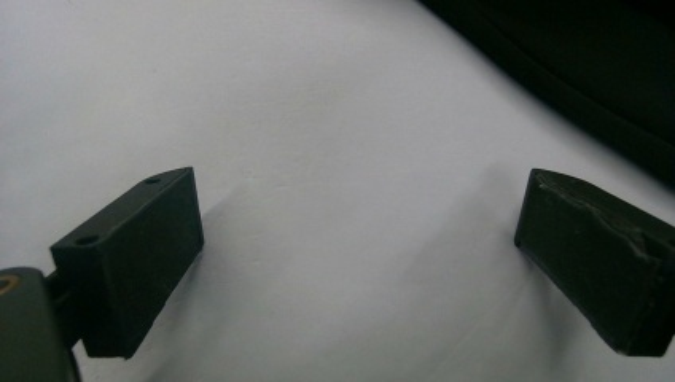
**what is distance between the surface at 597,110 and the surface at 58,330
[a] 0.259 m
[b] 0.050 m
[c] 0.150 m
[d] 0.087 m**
[c] 0.150 m

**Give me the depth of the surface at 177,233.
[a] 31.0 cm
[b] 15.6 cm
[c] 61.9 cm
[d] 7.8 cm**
[d] 7.8 cm

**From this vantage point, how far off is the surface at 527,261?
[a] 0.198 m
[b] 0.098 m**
[b] 0.098 m

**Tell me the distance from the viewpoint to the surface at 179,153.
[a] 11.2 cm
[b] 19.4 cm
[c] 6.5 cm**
[a] 11.2 cm

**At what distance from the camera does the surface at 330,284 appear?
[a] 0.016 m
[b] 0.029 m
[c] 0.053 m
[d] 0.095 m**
[d] 0.095 m

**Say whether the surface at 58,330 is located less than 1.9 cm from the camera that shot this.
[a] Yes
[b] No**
[b] No

